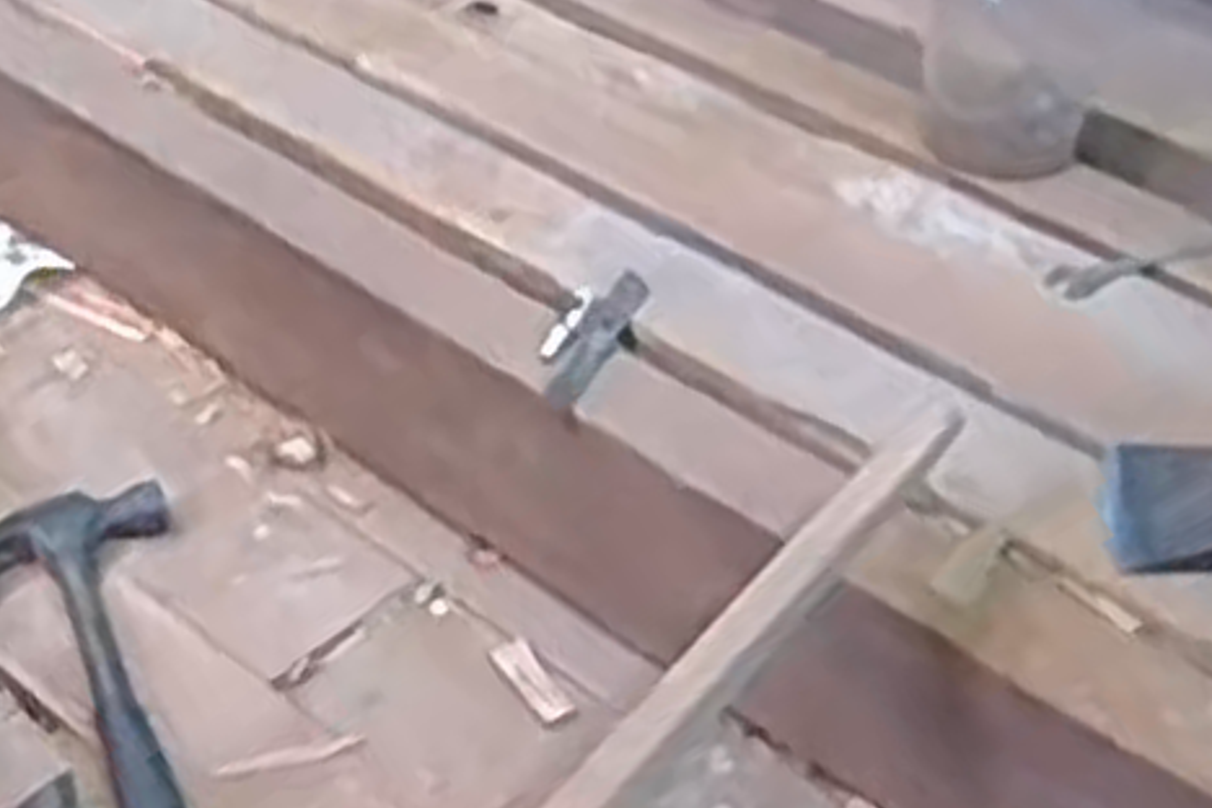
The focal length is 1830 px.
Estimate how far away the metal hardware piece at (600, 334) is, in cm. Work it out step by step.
Edges: (643, 278), (540, 395)
Actual size ≈ 8.2 cm
Apparent size = √((643 - 540)² + (395 - 278)²) = 156 px
Distance = focal length × actual size / apparent size = 1830 × 8.2 / 156 = 96.2 cm
